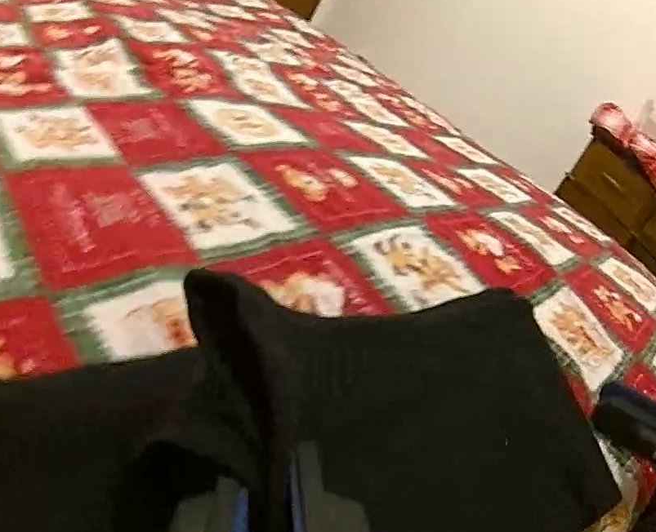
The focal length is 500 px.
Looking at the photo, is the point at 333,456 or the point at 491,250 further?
the point at 491,250

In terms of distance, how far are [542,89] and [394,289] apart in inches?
87.88

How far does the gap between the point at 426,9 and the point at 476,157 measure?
2.252 metres

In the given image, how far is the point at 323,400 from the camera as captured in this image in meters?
0.168

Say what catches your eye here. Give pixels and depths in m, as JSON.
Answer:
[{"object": "wooden dresser", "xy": [652, 231], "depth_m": 1.465}]

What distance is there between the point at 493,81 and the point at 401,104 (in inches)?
70.55

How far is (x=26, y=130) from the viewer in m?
0.268

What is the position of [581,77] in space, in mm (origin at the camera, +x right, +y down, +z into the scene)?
(1165, -885, 1964)

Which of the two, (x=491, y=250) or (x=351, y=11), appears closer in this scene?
(x=491, y=250)

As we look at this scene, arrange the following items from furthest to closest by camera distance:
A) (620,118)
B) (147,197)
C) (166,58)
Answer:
1. (620,118)
2. (166,58)
3. (147,197)

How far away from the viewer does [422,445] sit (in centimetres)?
17.4

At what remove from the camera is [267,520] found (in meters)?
0.092

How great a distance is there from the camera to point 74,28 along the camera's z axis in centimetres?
47.3

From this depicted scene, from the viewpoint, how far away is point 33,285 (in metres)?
0.180

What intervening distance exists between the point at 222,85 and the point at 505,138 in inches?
82.54

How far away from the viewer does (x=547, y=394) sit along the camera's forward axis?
233 millimetres

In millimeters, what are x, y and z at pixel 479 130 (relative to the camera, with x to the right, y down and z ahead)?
(770, -694, 2383)

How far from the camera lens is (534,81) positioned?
2133mm
